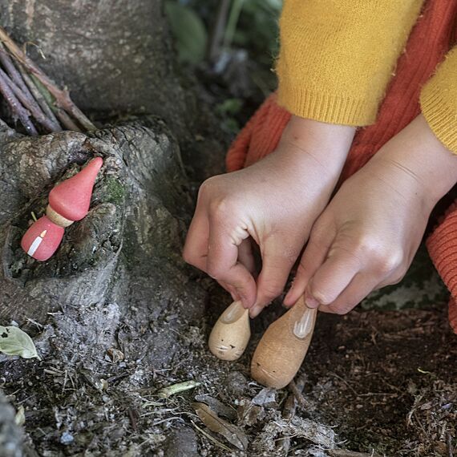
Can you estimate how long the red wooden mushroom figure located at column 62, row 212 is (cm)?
7.7 centimeters
